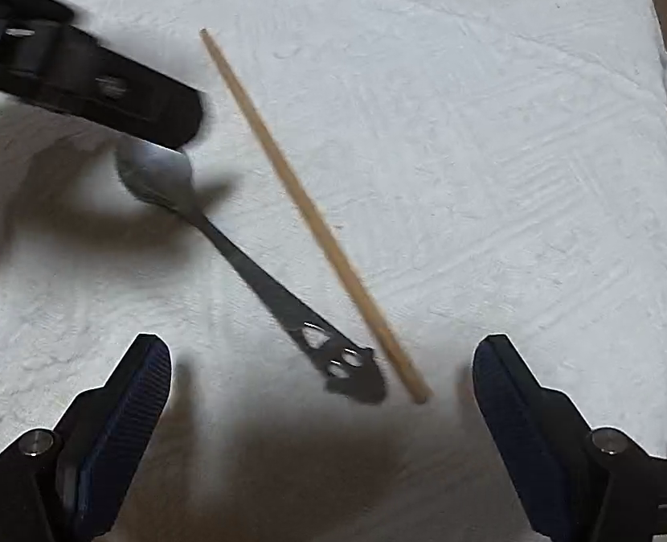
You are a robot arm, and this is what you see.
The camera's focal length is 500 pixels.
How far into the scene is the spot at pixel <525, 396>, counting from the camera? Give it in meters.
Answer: ~0.092 m
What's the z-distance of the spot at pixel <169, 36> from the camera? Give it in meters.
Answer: ~0.230 m
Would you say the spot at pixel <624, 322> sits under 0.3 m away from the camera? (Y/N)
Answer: Y
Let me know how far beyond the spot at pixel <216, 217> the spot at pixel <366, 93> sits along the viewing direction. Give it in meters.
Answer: ~0.036 m
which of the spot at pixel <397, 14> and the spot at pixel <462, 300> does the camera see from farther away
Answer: the spot at pixel <397, 14>
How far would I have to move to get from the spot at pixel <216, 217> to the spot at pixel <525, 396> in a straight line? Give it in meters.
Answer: ~0.121 m
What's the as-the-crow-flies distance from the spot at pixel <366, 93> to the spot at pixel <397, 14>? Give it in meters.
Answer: ~0.074 m
